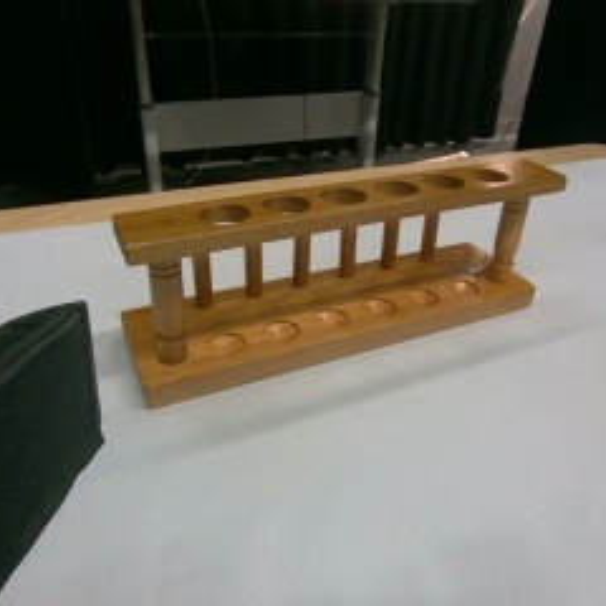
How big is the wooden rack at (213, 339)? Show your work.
Actual span: about 23.1 cm
Edges: (123, 313), (518, 241)
Span in pixels = sqrt((518 - 123)^2 + (313 - 241)^2) = 402 px
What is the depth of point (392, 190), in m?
0.29
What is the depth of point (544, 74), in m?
1.47
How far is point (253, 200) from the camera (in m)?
0.26
